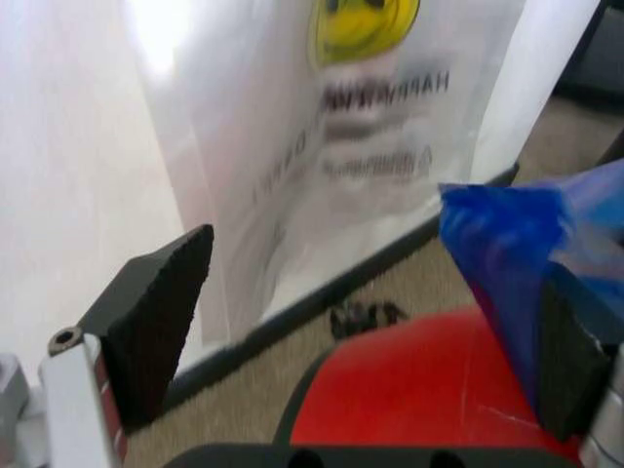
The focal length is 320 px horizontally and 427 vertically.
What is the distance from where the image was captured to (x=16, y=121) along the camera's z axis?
0.581ft

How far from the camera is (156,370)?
0.086m

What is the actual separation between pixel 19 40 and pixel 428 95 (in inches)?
11.79

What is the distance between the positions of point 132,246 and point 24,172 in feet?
0.275

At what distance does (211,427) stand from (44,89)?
34.1 centimetres

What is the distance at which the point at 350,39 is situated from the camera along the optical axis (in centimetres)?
24.1

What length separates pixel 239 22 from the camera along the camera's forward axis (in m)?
0.147

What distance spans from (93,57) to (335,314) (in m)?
0.401

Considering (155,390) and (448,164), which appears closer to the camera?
(155,390)

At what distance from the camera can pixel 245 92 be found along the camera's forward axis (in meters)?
0.165

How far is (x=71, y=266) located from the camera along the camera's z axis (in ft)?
0.797

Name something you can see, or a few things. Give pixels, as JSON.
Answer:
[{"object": "bag", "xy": [507, 230]}]

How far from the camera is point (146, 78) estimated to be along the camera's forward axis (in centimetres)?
13.4

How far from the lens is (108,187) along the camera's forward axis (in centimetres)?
22.6

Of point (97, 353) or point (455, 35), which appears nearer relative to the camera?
point (97, 353)

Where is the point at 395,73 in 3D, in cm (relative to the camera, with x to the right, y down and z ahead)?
(7.4, -10.6, 27.6)

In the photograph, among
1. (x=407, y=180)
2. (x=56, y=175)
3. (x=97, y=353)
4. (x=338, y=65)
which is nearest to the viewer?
(x=97, y=353)

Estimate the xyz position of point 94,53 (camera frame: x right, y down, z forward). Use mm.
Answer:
(-124, -78, 180)
